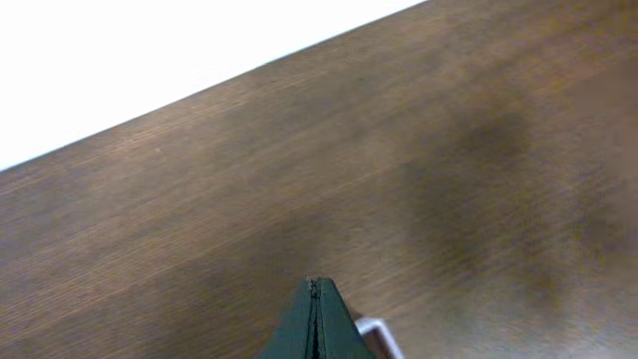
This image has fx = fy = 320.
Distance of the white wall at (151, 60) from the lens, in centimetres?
27.3 centimetres
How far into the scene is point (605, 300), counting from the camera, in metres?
0.212 metres
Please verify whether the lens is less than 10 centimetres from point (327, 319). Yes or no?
yes
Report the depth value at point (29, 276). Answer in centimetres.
24.4 centimetres
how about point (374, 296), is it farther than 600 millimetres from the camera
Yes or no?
no
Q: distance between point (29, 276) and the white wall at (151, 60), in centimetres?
19.4 centimetres
